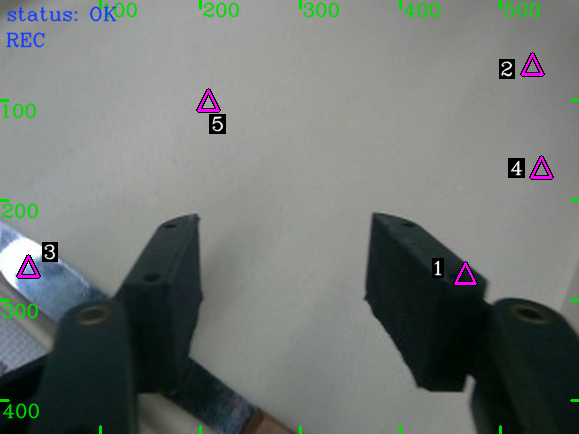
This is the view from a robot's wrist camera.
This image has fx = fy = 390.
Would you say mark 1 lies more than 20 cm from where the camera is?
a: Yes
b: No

b

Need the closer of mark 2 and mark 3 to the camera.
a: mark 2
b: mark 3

b

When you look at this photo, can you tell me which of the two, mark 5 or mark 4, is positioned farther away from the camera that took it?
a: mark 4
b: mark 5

a

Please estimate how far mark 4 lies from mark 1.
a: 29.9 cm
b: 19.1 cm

b

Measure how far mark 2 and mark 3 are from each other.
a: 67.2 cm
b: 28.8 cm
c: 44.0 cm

b

